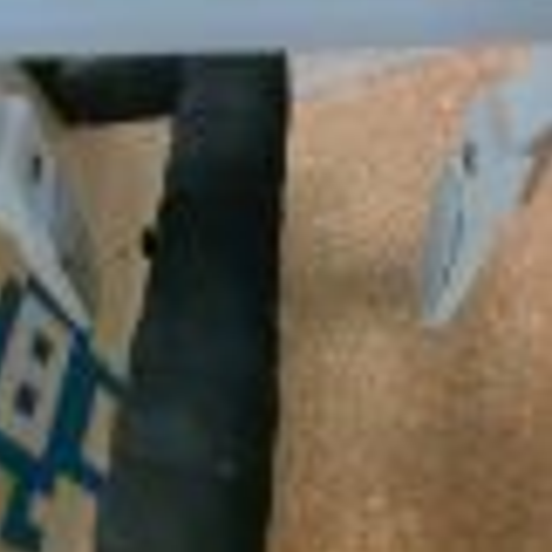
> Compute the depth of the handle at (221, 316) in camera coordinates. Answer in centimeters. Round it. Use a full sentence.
In camera coordinates, the handle at (221, 316) has a depth of 14 cm.
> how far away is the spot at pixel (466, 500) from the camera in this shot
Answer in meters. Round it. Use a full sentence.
Measured from the camera, the spot at pixel (466, 500) is 0.26 m away.
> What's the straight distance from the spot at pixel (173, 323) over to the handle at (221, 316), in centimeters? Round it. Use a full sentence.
distance from the spot at pixel (173, 323) to the handle at (221, 316) is roughly 1 cm
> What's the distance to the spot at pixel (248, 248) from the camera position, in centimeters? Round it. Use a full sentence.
From the viewpoint of this photo, the spot at pixel (248, 248) is 16 cm away.
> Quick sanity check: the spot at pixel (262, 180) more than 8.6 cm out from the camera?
Yes
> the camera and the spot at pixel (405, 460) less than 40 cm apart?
Yes
